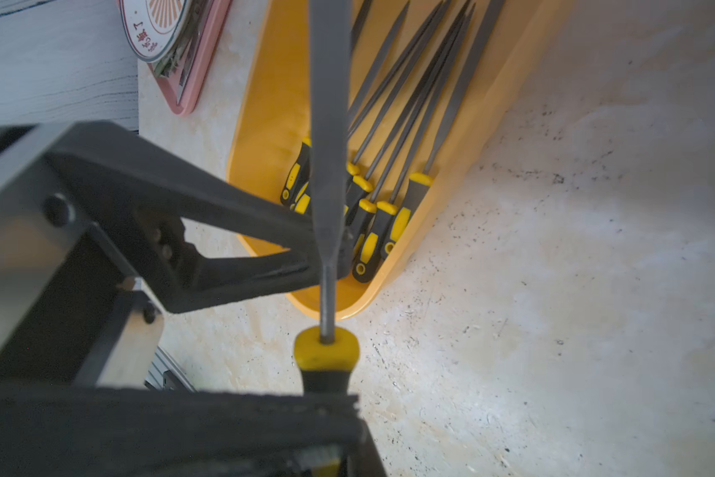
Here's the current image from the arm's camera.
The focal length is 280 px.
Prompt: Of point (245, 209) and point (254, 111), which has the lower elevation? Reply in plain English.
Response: Point (254, 111) is lower.

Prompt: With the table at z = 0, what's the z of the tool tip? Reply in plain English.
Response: I'd estimate 13.7 cm.

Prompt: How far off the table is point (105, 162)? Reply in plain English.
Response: It's 18.5 cm up.

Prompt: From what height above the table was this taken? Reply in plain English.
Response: It's 20.4 cm up.

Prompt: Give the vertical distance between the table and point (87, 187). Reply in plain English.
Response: It's 18.7 cm up.

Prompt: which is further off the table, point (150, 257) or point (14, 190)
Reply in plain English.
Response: Point (14, 190) is higher.

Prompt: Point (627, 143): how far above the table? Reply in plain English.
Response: It's 0.0 cm up.

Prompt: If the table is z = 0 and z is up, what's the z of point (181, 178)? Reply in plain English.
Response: Its height is 17.2 cm.

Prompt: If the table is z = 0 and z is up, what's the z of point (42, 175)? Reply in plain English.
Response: Its height is 19.5 cm.

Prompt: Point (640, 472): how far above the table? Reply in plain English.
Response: It's 0.0 cm up.

